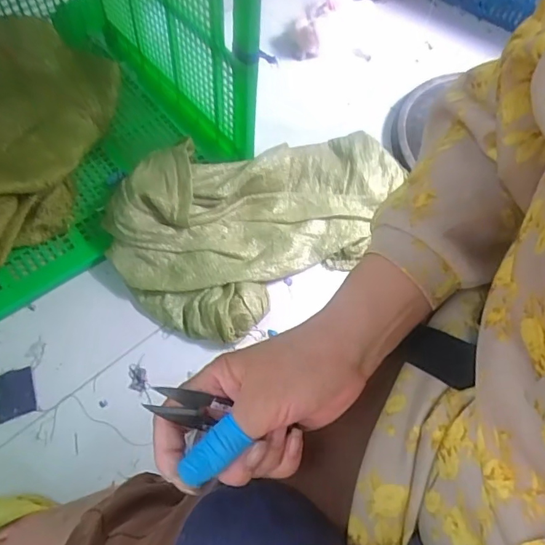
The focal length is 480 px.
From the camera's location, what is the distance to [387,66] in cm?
126.0

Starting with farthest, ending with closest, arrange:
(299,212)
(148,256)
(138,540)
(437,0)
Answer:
(437,0), (299,212), (148,256), (138,540)

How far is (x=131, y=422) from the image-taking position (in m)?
0.779

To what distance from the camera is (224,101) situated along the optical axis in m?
0.925

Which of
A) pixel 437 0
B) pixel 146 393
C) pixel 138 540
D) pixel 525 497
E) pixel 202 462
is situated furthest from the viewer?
pixel 437 0

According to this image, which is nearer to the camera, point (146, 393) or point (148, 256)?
point (146, 393)

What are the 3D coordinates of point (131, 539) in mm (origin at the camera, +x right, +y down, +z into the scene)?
(-105, 199, 356)

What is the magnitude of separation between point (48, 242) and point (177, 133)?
1.168 ft

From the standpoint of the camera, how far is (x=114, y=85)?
1056 mm

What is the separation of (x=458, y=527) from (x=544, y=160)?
0.214 m

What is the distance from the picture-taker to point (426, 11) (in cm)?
130.8

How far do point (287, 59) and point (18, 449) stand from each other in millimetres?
1036

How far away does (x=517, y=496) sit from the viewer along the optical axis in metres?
0.233

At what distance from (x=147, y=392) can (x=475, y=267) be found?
629mm

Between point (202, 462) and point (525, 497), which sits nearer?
point (525, 497)

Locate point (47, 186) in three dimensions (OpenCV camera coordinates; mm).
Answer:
(-402, -153, 862)

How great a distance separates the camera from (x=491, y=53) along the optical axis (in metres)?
1.362

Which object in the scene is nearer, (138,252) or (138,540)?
(138,540)

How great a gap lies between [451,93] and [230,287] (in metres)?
0.583

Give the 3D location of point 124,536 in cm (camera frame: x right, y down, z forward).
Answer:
(-11.1, 19.9, 36.0)

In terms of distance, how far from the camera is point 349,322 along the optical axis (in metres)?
0.282

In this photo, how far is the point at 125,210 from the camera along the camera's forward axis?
84.3 centimetres

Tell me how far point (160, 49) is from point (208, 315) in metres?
0.566
